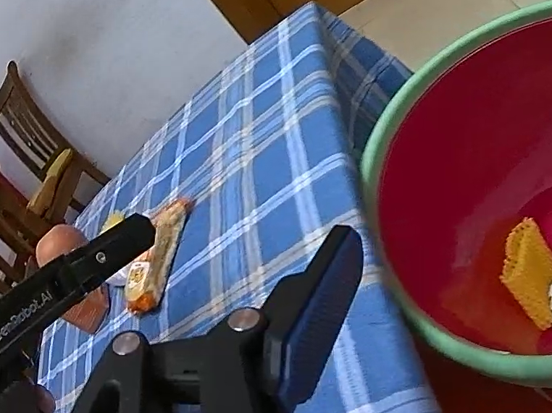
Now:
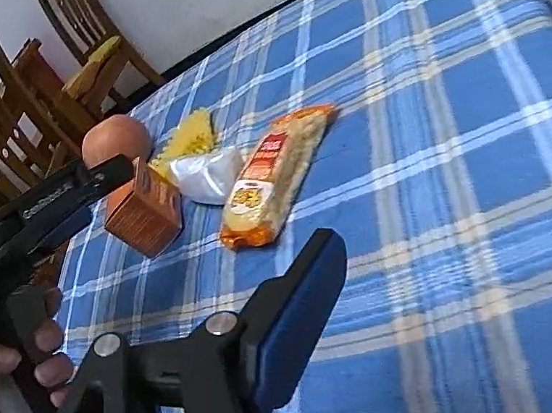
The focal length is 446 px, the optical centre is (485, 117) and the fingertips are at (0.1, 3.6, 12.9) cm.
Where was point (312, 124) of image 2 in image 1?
[175, 214]
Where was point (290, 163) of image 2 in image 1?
[161, 245]
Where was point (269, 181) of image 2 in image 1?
[147, 261]
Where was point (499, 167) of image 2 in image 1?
[275, 229]
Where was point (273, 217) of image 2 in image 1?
[154, 287]
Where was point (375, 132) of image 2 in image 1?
[213, 214]
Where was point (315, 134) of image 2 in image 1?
[178, 221]
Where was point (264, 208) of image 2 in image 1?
[145, 281]
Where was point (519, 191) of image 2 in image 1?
[284, 246]
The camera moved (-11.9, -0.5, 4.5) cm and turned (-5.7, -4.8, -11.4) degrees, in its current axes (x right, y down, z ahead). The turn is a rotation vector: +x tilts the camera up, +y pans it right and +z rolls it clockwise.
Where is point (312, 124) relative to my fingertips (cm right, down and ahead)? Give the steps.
Same point in image 1: (175, 214)
Lens distortion: too large to triangulate
Depth by eye ≈ 25.8 cm
Right of the camera ≈ -10.5 cm
Down from the camera ≈ 0.4 cm
From the fingertips = (right, down, depth) - fingertips = (-10.5, 0.4, 25.8) - (0.1, 3.6, 12.9) = (-10.6, -3.2, 12.9) cm
Between the fingers? no
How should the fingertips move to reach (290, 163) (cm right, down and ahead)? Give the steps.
Same point in image 1: (161, 245)
Lens distortion: too large to triangulate
Depth by eye ≈ 24.0 cm
Right of the camera ≈ -11.3 cm
Down from the camera ≈ 2.6 cm
From the fingertips = (right, down, depth) - fingertips = (-11.3, 2.6, 24.0) - (0.1, 3.6, 12.9) = (-11.4, -1.0, 11.1) cm
Between the fingers? no
